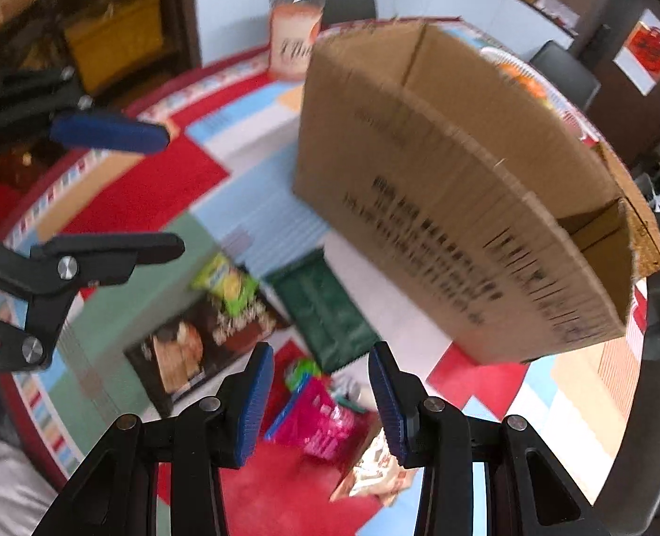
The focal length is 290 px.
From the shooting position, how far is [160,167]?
9.96 inches

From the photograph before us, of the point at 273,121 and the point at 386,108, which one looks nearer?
the point at 386,108

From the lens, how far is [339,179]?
0.192m

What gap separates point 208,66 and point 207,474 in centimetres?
47.1

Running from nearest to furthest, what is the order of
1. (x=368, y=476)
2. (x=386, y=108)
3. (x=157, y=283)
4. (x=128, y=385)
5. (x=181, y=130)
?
(x=386, y=108) → (x=368, y=476) → (x=128, y=385) → (x=157, y=283) → (x=181, y=130)

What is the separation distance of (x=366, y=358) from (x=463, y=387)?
0.095m

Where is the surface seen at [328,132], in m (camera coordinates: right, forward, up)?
(-0.001, 0.166, 0.084)

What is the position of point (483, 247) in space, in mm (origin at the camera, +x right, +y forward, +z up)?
(81, 138, 11)

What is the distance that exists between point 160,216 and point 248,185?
0.293ft

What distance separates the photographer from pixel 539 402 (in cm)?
22.3

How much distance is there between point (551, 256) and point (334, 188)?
0.489 feet

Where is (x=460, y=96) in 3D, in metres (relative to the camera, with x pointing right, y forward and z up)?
(0.119, 0.211, 0.155)

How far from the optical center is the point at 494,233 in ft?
0.417

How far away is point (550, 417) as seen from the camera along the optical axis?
0.218m

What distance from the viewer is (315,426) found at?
164 mm

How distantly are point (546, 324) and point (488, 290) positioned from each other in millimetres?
43

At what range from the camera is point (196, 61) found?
2.489 feet

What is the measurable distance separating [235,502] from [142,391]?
0.112 meters

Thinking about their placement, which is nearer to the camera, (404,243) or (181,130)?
(404,243)

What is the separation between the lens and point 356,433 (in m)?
0.169

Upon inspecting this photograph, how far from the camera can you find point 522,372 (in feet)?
0.765

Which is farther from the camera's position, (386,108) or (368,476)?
(368,476)

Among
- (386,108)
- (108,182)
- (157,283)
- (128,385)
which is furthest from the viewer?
(108,182)
